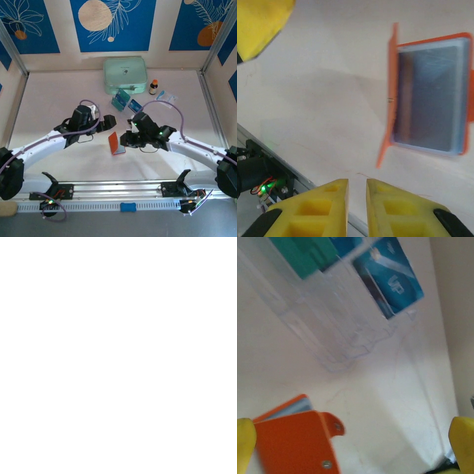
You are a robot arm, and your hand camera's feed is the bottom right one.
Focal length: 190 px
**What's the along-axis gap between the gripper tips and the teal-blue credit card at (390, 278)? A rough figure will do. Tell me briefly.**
Approx. 17 cm.

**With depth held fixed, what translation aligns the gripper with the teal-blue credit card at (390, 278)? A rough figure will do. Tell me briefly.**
5 cm right and 5 cm up, then it's aligned.

